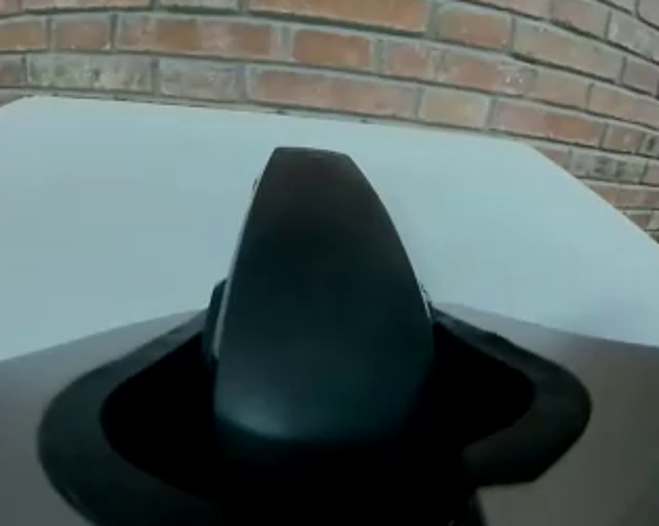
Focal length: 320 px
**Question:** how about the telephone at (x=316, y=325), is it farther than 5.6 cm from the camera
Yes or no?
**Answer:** yes

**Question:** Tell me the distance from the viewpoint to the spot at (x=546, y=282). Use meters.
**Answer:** Depth: 0.200 m.

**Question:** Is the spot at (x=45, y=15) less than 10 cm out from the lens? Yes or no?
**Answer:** no

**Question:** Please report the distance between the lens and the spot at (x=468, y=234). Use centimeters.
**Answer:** Its depth is about 23.5 cm.

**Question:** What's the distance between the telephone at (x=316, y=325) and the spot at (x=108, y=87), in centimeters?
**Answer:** roughly 45.0 cm

